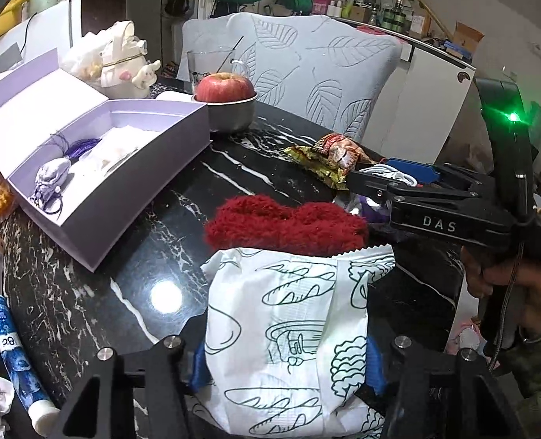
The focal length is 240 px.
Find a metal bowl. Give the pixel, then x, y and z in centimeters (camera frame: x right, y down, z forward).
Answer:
[233, 113], at (-4.9, -13.8, 28.8)

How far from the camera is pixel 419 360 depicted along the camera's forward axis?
5.8cm

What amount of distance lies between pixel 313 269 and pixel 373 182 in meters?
0.11

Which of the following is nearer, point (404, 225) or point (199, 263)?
point (404, 225)

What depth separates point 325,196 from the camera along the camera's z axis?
246 mm

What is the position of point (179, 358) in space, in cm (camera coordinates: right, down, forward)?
(-3.3, 4.8, 7.0)

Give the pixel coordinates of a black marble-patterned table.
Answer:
(71,304)

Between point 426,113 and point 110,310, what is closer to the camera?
point 110,310

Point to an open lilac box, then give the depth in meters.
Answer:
(103, 187), 0.159 meters

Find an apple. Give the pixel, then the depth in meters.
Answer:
(226, 88), 0.266 meters

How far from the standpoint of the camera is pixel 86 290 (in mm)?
152

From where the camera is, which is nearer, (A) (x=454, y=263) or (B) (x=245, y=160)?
(A) (x=454, y=263)

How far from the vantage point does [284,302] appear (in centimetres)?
7.8

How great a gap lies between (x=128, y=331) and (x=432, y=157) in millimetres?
1714

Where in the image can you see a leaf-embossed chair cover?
(317,70)

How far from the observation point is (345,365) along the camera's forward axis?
0.07m

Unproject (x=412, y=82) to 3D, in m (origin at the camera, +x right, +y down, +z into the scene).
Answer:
(0.841, -0.852, 1.093)

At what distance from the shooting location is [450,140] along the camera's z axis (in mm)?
1836

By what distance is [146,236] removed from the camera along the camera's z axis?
0.20 meters

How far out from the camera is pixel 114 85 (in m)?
0.31

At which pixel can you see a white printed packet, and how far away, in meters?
(286, 327), 0.075 meters

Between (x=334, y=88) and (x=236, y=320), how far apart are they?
49.9 centimetres

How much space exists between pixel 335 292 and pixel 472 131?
263.3 centimetres
